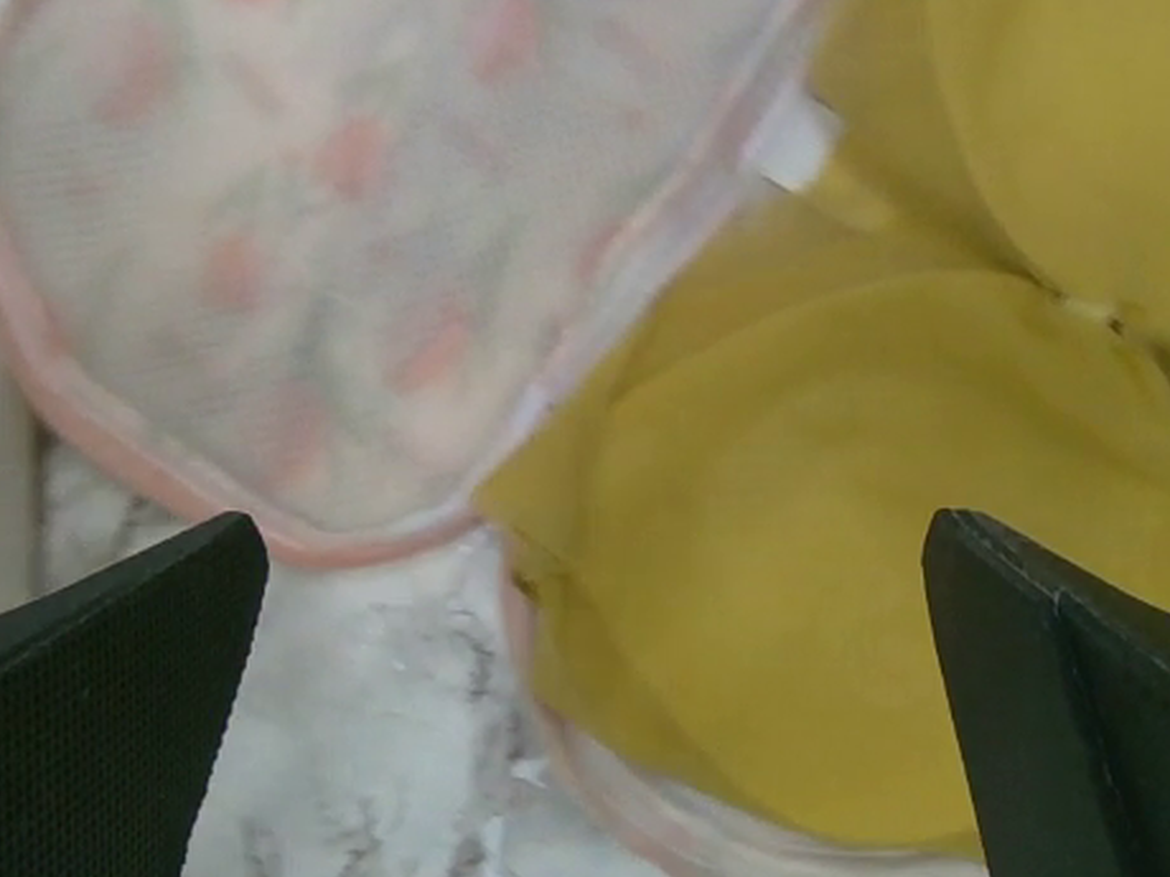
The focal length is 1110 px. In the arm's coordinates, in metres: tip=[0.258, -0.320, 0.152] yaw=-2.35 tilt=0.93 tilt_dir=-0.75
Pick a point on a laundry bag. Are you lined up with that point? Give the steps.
Laundry bag: at (527, 199)
Going straight down, the gripper lands at: (627, 505)
Error right in the image: about -0.028 m
Error up in the image: about 0.078 m
Image right, in the arm's axes = (cos(yaw), sin(yaw)) = (cos(-2.35), sin(-2.35)) = (-0.703, -0.711)
Image up, in the arm's axes = (-sin(yaw), cos(yaw)) = (0.711, -0.703)
Move = error right * image right + error up * image up = -0.028 * (-0.703, -0.711) + 0.078 * (0.711, -0.703) = (0.075, -0.035) m
Goal = tip + move = (0.258, -0.320) + (0.075, -0.035) = (0.333, -0.355) m
Distance to move = sqrt(0.075^2 + (-0.035)^2) = 0.083 m
Lined up (within 0.02 m)? 0.083 >= 0.02, so no
